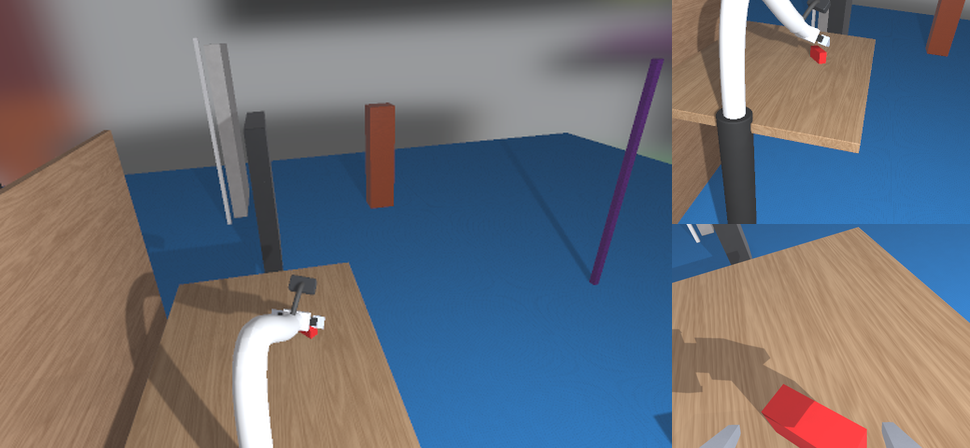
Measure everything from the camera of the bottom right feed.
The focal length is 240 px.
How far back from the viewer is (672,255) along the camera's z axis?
2231mm

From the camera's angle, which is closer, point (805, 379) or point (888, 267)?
point (805, 379)

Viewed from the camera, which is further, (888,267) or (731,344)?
(888,267)

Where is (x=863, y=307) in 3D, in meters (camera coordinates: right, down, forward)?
(0.056, -0.038, 0.315)

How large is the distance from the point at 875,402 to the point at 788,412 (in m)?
0.09

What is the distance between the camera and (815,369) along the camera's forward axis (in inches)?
10.23

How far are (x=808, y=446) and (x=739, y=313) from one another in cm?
22.7

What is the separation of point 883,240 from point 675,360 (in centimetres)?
188.1

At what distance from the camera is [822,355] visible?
27.1 cm

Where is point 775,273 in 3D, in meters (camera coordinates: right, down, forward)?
(-0.075, -0.105, 0.401)

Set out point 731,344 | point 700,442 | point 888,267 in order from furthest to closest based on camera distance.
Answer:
1. point 888,267
2. point 731,344
3. point 700,442

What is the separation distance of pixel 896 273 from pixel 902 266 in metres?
0.02

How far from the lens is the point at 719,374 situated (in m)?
0.27

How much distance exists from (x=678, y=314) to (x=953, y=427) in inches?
14.88

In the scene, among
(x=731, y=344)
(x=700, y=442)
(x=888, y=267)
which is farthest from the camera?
(x=888, y=267)

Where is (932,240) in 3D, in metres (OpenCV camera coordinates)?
(0.831, -0.716, 1.787)

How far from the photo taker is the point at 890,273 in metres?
0.36

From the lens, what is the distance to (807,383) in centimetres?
24.9

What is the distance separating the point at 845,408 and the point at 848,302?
0.499 feet

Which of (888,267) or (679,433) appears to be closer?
(679,433)

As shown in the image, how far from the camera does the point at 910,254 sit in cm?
169.8

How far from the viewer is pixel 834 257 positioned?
408mm

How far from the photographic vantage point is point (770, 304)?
0.35 m
